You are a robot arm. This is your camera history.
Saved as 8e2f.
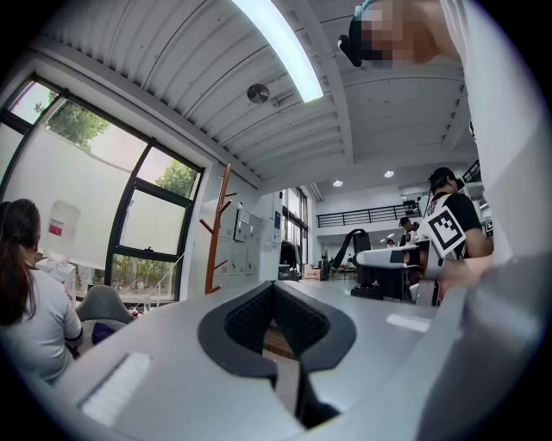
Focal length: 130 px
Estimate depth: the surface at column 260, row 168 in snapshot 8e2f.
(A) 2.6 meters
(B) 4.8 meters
(A)

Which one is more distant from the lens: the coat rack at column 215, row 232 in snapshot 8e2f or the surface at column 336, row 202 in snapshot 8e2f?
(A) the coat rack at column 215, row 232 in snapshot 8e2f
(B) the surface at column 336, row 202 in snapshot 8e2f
(B)

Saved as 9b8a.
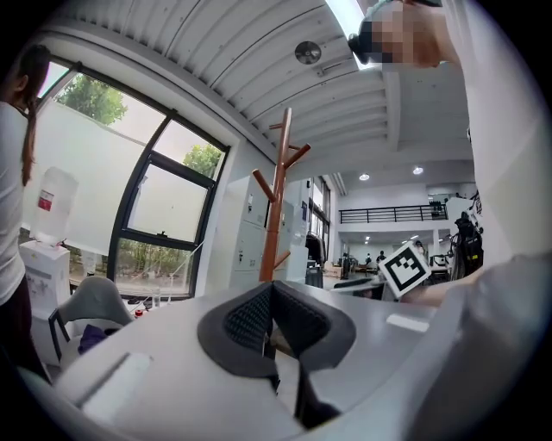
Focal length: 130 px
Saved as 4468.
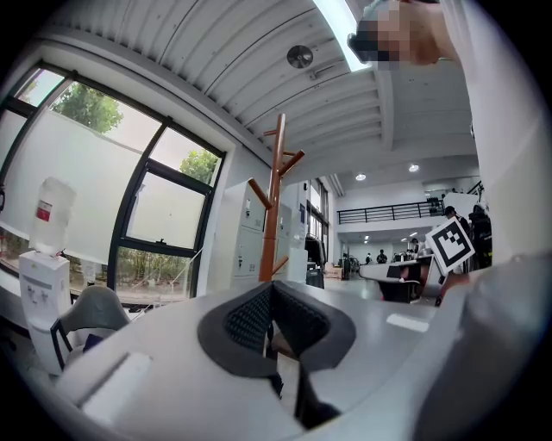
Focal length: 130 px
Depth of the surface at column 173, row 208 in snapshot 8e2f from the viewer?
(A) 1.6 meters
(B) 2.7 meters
(A)

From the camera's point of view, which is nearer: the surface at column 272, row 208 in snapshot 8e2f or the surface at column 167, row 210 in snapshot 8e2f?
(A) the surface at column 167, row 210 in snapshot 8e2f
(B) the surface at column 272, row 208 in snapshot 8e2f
(A)

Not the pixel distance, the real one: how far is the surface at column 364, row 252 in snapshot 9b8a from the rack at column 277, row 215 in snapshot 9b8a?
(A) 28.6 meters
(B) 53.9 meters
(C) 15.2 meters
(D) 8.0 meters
(D)

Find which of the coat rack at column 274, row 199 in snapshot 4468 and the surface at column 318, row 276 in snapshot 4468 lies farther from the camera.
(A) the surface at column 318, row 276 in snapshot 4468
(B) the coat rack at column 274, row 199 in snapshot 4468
(A)

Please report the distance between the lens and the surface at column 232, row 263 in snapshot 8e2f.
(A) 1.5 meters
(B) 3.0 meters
(A)

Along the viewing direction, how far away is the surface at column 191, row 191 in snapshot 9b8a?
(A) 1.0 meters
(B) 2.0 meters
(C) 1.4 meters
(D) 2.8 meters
(C)

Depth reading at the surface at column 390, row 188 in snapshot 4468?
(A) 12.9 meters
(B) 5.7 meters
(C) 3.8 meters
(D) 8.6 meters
(B)

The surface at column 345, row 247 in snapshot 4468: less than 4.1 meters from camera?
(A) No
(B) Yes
(A)

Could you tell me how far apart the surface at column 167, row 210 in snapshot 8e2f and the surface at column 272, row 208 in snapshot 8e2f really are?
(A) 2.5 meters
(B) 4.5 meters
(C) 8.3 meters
(A)

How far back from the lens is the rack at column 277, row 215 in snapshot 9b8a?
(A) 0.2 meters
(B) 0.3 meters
(B)

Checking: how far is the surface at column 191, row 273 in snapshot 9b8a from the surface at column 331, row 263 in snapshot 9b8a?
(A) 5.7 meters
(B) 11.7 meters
(A)

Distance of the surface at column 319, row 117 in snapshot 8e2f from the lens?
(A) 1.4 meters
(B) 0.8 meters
(A)

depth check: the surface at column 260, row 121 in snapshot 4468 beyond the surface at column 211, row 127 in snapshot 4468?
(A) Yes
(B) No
(A)

